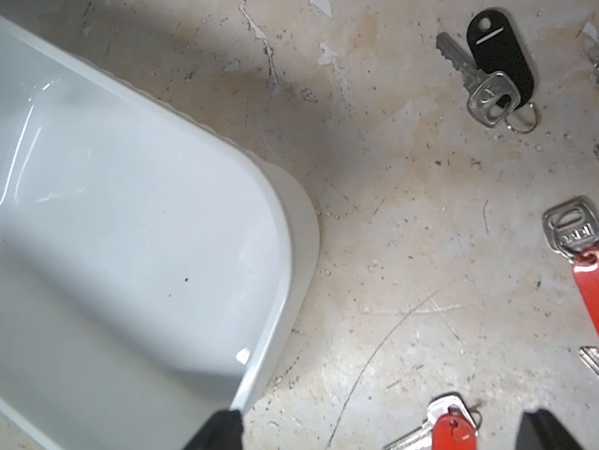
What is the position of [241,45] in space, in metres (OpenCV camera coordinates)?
(-0.032, -0.099, 0.266)

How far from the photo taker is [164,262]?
0.297 metres

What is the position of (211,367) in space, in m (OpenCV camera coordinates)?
(-0.049, 0.076, 0.290)

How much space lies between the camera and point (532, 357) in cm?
21.7

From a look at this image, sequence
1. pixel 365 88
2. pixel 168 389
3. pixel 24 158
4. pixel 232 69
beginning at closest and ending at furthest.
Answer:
pixel 365 88 < pixel 232 69 < pixel 168 389 < pixel 24 158

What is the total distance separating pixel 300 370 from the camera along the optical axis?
0.268m

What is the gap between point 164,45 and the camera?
0.287 meters

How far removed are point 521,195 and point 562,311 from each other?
0.181 feet

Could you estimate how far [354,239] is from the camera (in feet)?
0.814

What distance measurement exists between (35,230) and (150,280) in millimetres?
95

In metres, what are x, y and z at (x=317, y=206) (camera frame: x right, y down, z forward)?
(0.012, -0.011, 0.255)

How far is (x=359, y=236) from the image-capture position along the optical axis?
247 millimetres

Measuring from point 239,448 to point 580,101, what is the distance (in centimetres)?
19.9

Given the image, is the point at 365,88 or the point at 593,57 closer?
the point at 593,57

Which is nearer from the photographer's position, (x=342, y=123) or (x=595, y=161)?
(x=595, y=161)

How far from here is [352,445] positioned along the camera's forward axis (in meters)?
0.260

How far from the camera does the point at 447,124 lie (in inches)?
8.77

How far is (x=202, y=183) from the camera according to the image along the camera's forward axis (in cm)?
28.1

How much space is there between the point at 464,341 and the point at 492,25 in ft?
0.488

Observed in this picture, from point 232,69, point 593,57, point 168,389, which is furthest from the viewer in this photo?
point 168,389

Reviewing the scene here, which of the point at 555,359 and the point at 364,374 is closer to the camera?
the point at 555,359

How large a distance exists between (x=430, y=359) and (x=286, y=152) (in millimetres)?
130

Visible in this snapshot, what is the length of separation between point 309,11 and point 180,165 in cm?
11.5
